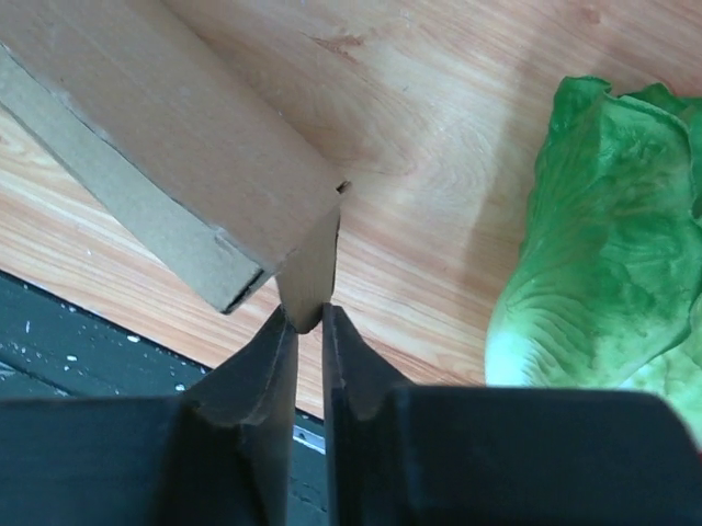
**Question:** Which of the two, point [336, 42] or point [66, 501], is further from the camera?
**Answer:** Point [336, 42], I'd say.

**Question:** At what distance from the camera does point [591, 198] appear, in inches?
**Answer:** Roughly 6.7 in.

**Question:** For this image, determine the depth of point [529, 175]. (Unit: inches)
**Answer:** About 9.6 in.

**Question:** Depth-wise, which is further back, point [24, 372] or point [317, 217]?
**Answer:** Point [24, 372], I'd say.

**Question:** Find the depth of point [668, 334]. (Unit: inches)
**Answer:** Looks like 6.3 in.

